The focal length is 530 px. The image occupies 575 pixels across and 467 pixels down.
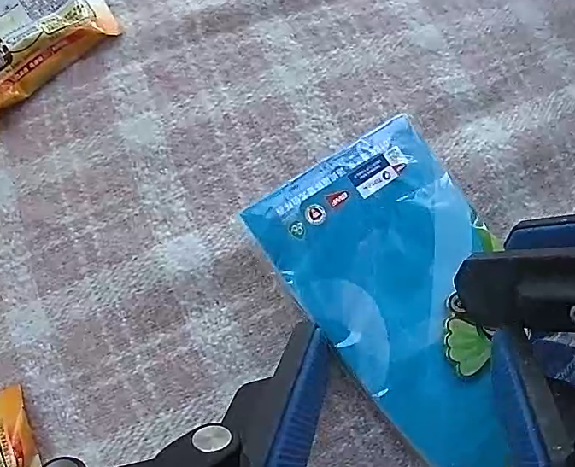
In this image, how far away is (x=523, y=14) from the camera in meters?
0.18

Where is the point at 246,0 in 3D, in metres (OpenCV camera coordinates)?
(-0.018, -0.082, 0.176)

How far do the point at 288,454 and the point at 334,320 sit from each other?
0.05 metres

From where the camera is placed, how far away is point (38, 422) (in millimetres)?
135

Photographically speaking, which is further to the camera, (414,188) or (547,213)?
(547,213)

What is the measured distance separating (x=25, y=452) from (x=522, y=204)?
17.4 centimetres

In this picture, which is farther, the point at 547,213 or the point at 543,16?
the point at 543,16

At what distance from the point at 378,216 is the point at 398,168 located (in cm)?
1.5

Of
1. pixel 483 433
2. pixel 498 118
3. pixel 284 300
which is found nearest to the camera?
pixel 483 433

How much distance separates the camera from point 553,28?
182 millimetres

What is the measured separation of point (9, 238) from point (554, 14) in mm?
221

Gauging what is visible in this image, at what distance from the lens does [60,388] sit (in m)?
0.14

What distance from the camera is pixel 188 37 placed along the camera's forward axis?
170 millimetres

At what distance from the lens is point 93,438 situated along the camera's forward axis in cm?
13.5

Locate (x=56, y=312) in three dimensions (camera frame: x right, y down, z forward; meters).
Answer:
(-0.069, 0.023, 0.144)

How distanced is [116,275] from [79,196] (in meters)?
0.03

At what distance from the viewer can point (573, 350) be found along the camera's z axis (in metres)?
0.13

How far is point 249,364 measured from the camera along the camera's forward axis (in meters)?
0.14

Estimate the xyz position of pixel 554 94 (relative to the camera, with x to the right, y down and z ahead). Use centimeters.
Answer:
(9.8, -5.2, 17.3)

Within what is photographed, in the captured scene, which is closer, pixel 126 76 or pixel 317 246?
pixel 317 246

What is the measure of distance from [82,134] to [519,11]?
0.559 feet

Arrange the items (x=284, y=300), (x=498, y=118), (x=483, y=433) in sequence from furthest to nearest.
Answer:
1. (x=498, y=118)
2. (x=284, y=300)
3. (x=483, y=433)

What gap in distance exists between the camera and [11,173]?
154 mm
